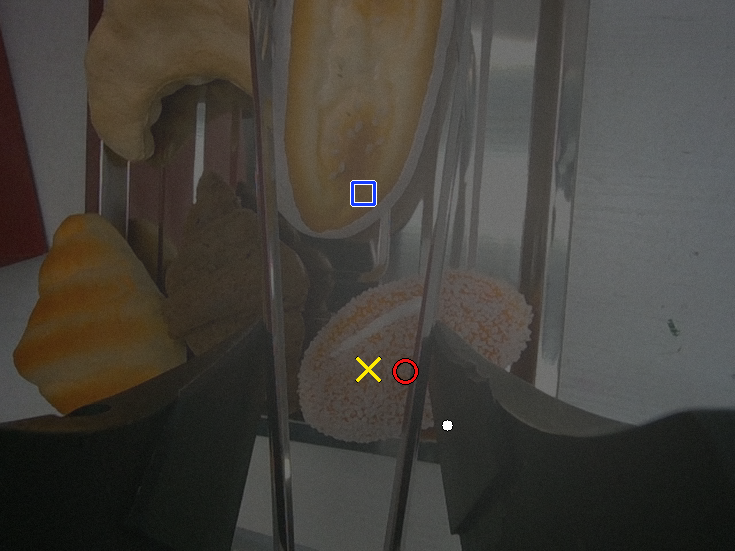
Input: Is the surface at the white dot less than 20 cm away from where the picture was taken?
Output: Yep.
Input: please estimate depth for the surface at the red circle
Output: 17.5 cm.
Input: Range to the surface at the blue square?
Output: 17.9 cm.
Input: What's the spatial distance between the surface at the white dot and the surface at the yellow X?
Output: 6.9 cm.
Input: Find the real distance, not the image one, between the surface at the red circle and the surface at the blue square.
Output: 7.2 cm.
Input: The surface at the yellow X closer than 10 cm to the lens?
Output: Nope.
